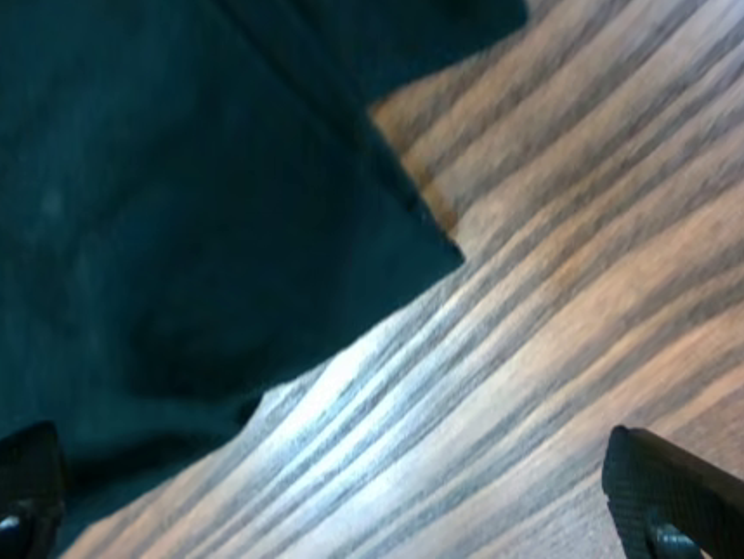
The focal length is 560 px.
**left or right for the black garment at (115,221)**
left

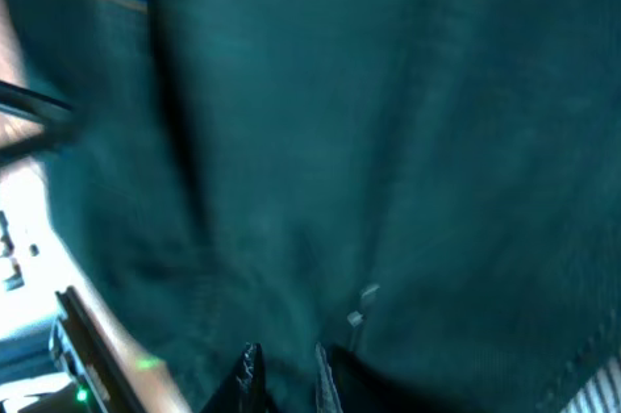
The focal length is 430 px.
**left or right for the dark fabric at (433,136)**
right

